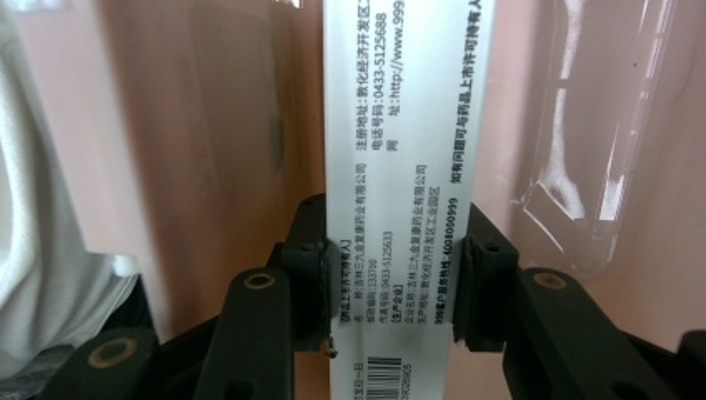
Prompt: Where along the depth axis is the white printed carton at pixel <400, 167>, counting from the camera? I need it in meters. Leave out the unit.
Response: 0.072

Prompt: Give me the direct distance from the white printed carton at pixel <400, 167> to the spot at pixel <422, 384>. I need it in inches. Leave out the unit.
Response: 2.3

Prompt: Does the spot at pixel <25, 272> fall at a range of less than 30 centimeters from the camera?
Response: yes

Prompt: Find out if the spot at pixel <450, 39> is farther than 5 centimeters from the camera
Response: yes

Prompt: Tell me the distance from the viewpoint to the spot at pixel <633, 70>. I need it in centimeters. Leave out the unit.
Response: 15.1

